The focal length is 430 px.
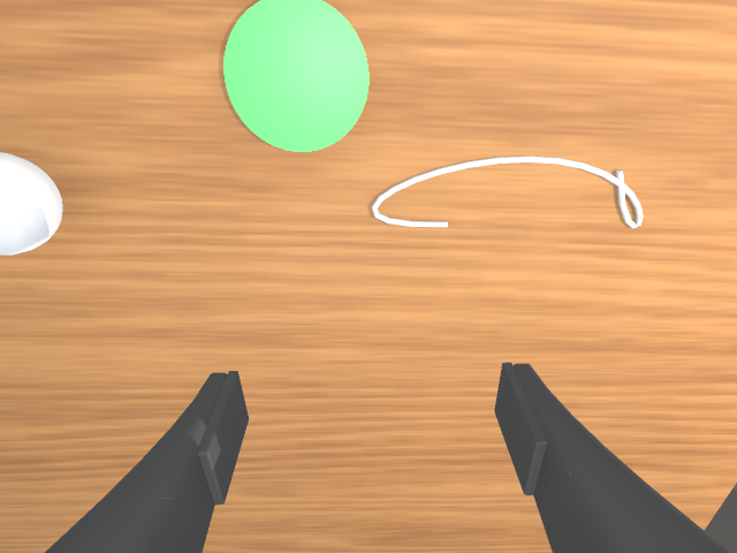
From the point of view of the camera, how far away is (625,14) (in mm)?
272

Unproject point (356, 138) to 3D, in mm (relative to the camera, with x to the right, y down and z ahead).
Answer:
(-9, -97, 301)

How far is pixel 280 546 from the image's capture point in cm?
52.8

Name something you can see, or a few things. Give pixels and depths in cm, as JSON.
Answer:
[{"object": "coaster", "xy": [296, 73], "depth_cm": 27.6}]

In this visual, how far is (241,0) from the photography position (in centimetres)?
26.0

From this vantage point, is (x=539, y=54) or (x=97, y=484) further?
(x=97, y=484)

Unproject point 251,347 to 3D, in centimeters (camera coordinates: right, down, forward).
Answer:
(-10.5, 6.4, 38.3)

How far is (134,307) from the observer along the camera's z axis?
0.358m

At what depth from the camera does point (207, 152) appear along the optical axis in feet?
0.988

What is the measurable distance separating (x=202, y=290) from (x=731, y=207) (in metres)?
0.432

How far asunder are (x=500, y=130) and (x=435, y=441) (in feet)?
1.038

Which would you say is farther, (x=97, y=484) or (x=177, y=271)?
(x=97, y=484)

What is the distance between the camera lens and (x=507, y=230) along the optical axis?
33.9 centimetres

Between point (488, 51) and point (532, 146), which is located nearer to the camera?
point (488, 51)

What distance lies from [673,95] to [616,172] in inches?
2.34

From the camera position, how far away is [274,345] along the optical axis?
38.2cm

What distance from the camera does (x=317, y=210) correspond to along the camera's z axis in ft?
1.065

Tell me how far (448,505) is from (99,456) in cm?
38.7
